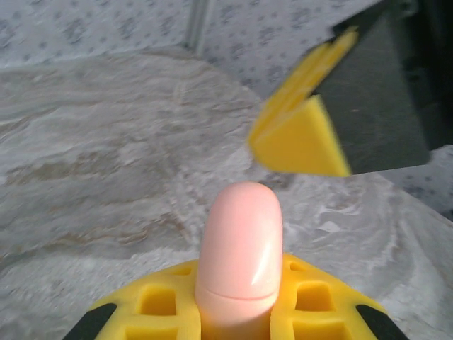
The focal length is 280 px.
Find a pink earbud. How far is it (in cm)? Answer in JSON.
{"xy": [239, 263], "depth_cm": 6.0}
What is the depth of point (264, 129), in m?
0.12
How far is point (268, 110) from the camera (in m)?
0.14
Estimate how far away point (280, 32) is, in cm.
61.4
